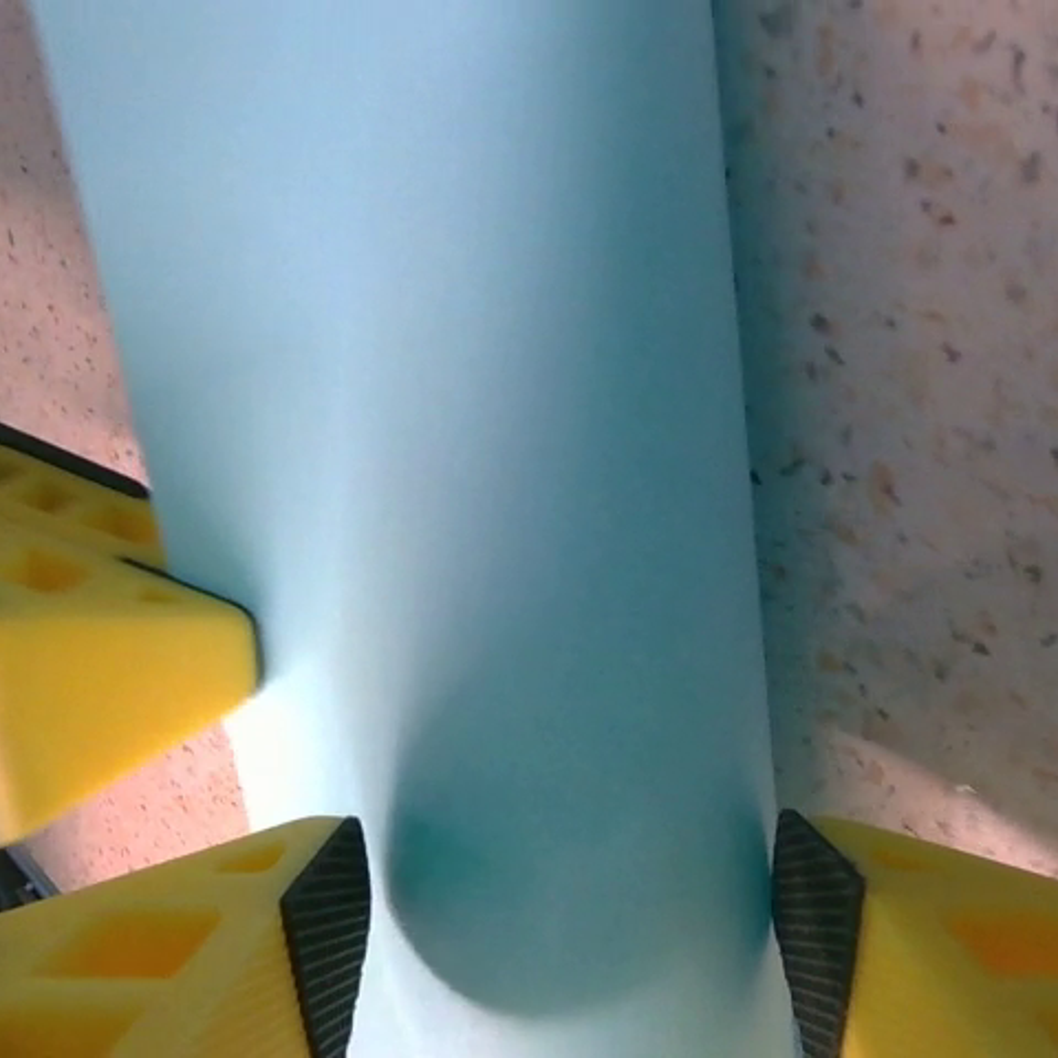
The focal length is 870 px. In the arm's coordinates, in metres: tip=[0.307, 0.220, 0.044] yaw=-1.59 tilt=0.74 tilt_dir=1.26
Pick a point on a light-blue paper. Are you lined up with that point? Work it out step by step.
Light-blue paper: at (411, 241)
Spot straight below the gripper: (577, 854)
Error right in the picture: about -0.018 m
Error up in the picture: about 0.064 m
Picture right, in the arm's axes = (cos(yaw), sin(yaw)) = (cos(-1.59), sin(-1.59)) = (-0.019, -1.000)
Picture up, in the arm's axes = (-sin(yaw), cos(yaw)) = (1.000, -0.019)
Move = error right * picture right + error up * picture up = -0.018 * (-0.019, -1.000) + 0.064 * (1.000, -0.019) = (0.064, 0.017) m
Goal = tip + move = (0.307, 0.220) + (0.064, 0.017) = (0.371, 0.237) m
Length of the move = sqrt(0.064^2 + 0.017^2) = 0.066 m
Lined up (within 0.02 m)? 0.066 >= 0.02, so no
